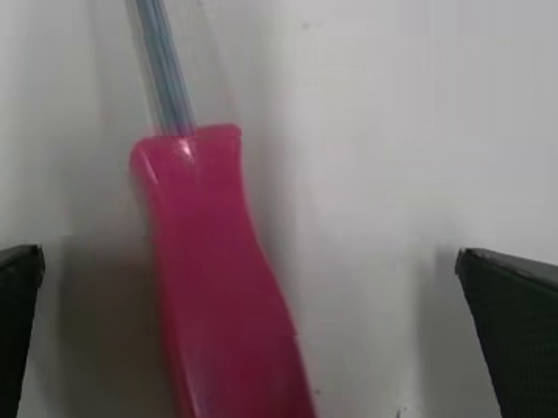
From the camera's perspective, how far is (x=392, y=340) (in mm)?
103

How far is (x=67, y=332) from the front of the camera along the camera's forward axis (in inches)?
3.69

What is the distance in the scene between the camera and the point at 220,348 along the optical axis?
82mm

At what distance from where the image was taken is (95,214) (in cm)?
9.9

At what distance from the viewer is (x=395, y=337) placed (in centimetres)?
10.4

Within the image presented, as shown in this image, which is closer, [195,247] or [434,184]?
[195,247]

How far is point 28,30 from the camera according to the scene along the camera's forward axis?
10.3cm

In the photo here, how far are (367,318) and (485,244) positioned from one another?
0.99 inches

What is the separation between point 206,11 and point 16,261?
2.22 inches

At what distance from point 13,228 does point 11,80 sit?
2.6 cm

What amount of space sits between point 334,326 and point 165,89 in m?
0.048

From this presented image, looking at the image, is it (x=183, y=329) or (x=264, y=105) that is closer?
(x=183, y=329)

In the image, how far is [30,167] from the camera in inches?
3.87

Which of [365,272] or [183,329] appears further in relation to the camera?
[365,272]

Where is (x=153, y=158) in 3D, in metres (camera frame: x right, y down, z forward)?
(-0.019, -0.008, 0.090)

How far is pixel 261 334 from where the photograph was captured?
8.4cm

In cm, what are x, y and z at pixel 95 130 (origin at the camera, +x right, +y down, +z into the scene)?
(-3.1, -1.3, 10.2)

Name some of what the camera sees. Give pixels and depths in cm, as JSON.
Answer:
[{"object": "screwdriver", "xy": [226, 368], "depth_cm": 8.2}]
